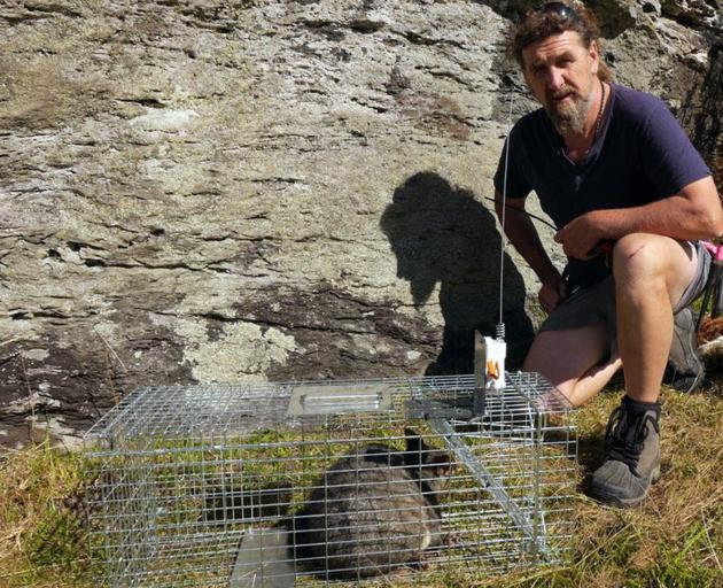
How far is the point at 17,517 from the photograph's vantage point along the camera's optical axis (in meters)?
2.54

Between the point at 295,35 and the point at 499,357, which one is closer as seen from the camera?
the point at 499,357

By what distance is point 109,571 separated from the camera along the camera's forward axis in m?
2.13

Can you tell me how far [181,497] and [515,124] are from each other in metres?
2.44

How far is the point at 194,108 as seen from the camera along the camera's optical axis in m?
3.22

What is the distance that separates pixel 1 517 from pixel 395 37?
2816 mm

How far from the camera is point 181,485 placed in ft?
8.48

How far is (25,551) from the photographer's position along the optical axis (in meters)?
2.35

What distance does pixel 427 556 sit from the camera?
2289 millimetres

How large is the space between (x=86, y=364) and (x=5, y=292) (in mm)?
482

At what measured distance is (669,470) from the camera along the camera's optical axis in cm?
269

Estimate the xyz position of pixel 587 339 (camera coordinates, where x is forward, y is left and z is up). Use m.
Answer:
(3.26, -1.10, -0.22)

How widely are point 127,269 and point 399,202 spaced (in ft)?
4.58

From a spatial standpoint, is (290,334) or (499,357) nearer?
(499,357)

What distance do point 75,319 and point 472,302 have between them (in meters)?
1.99

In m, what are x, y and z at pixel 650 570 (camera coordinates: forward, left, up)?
(2.10, -0.91, -0.87)

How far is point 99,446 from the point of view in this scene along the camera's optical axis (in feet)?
6.99

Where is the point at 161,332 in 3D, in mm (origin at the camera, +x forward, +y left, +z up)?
(3201, 959, -184)

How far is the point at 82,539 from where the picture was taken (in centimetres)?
243

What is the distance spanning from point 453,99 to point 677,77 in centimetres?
166

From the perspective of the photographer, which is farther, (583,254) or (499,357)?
(583,254)
